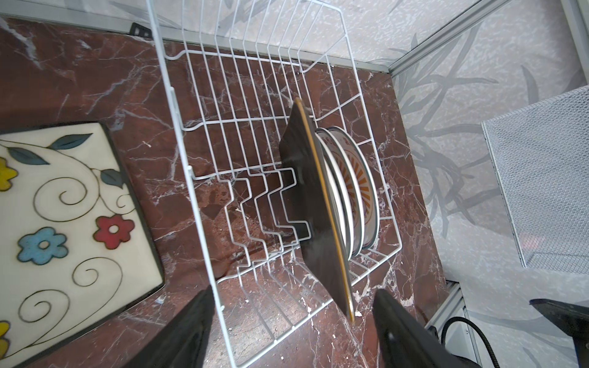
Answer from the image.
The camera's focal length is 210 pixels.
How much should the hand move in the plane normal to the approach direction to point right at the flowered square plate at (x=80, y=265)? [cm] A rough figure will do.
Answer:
Shift 24 centimeters left and 9 centimeters down.
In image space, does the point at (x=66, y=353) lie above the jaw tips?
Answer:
No.
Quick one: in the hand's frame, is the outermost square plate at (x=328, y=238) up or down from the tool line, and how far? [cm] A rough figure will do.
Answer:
The gripper should go 5 centimeters down.
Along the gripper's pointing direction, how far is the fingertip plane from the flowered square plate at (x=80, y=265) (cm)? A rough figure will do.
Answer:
About 11 centimeters along the axis.
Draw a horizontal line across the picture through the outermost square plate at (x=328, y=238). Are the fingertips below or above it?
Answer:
In the picture, the fingertips are below the outermost square plate at (x=328, y=238).
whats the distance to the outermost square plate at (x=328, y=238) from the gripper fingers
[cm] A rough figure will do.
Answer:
Something like 11 centimeters.
